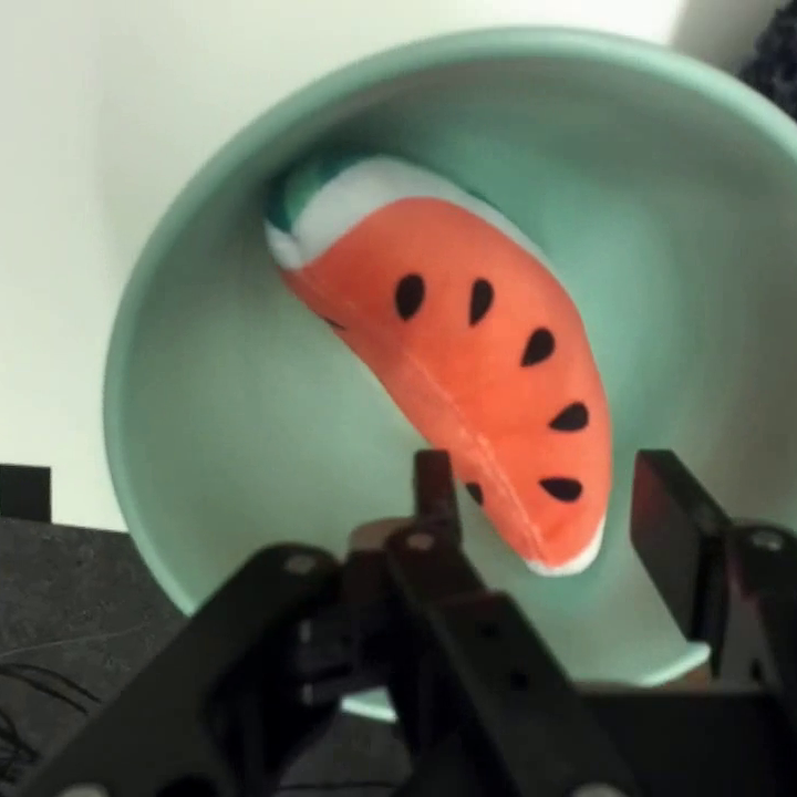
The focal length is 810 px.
With the watermelon toy at <476, 333> as the reference, is the pale mint bowl at <155, 333> to its left or right in the image? Answer: Left.
Is the watermelon toy at <476, 333> too wide for fingers limited to a 3 centimeters opening? Answer: Yep.
